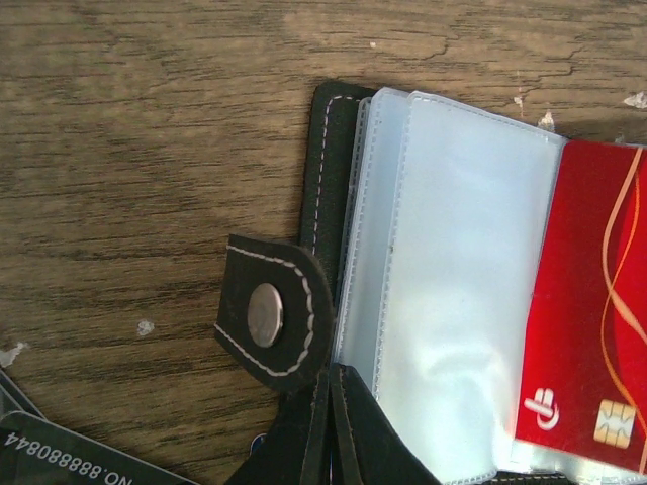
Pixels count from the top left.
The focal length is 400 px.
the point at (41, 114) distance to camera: 8.5 centimeters
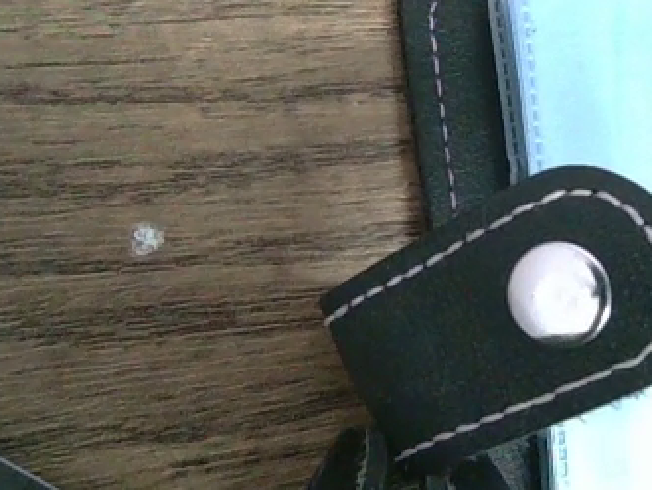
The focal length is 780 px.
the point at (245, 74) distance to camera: 9.6 centimeters
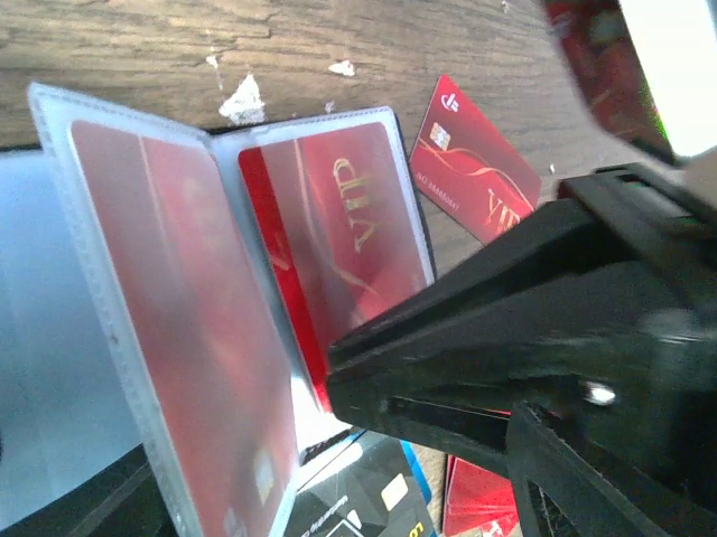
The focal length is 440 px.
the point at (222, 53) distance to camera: 12.8 centimeters
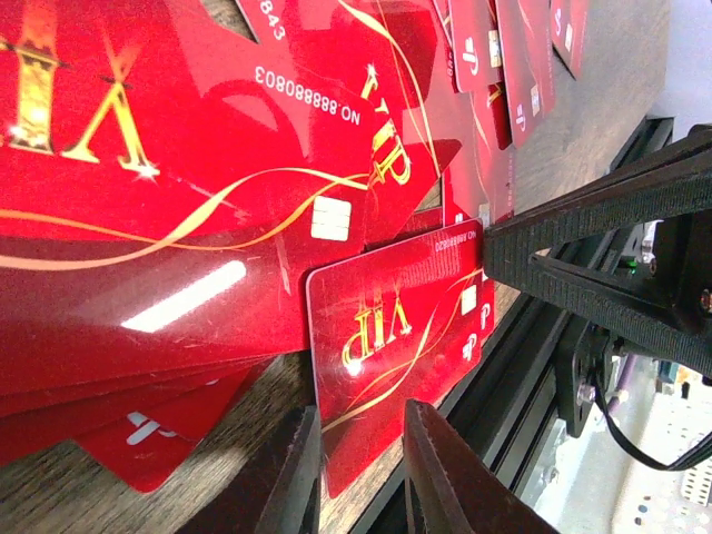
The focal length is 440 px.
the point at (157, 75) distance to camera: 6.1 centimeters
